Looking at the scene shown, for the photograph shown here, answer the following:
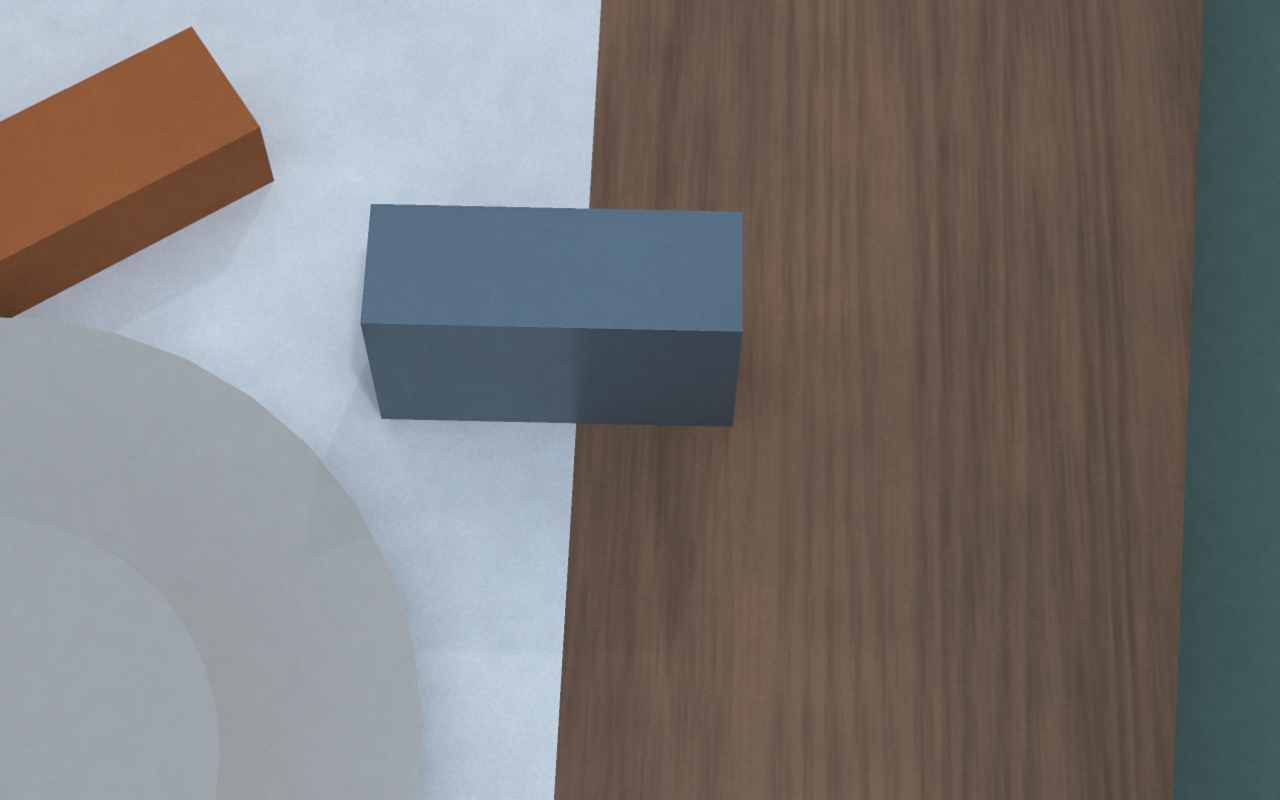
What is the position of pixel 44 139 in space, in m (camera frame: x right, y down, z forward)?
(-0.149, -0.065, 0.555)

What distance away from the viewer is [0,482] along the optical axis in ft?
1.75

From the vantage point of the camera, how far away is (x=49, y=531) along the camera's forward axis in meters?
0.53

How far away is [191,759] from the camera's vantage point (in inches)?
19.90

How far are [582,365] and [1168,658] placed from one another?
0.507 feet

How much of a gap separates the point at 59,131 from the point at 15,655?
13.3 cm

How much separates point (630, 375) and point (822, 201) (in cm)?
8.6

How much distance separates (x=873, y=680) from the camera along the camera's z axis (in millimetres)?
519

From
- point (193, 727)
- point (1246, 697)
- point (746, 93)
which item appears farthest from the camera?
point (746, 93)

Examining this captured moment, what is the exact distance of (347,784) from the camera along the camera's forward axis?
0.49m

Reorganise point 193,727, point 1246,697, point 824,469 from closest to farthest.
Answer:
1. point 1246,697
2. point 193,727
3. point 824,469

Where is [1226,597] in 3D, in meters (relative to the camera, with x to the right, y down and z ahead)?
(0.127, 0.043, 0.479)

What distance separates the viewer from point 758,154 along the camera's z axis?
1.916ft

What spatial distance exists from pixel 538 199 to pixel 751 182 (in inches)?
2.20

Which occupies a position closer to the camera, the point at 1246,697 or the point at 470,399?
the point at 1246,697

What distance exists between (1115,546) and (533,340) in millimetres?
150

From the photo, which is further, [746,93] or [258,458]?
[746,93]

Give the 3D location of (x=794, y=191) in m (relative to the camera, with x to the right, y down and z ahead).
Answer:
(0.040, -0.055, 0.579)

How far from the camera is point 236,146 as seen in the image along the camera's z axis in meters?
0.56

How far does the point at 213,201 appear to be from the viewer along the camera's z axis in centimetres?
57.1

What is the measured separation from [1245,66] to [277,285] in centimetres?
24.7

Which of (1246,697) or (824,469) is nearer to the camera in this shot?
(1246,697)

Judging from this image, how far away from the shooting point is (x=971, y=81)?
595 millimetres
